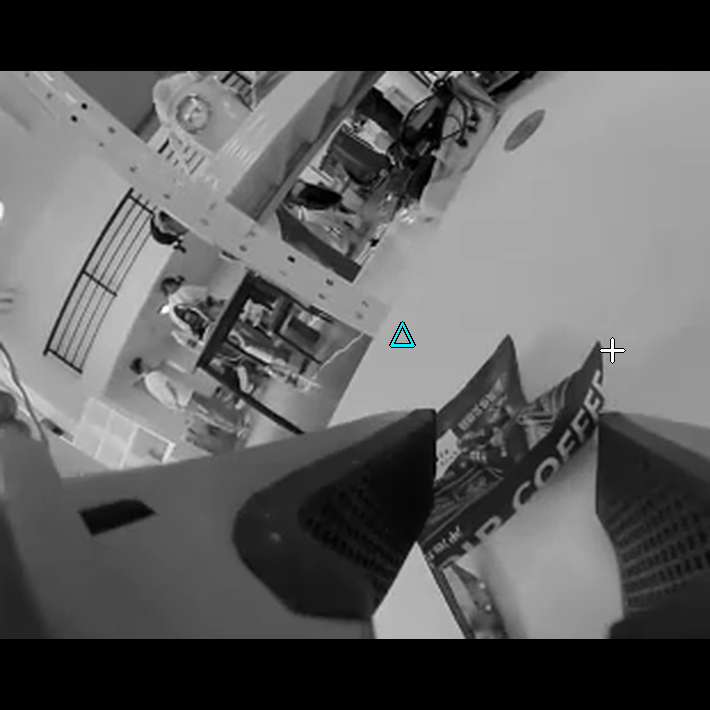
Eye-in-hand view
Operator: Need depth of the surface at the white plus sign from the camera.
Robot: approx. 11.8 cm
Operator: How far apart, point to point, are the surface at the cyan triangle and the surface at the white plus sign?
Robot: approx. 23.0 cm
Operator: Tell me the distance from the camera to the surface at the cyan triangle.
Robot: approx. 33.9 cm
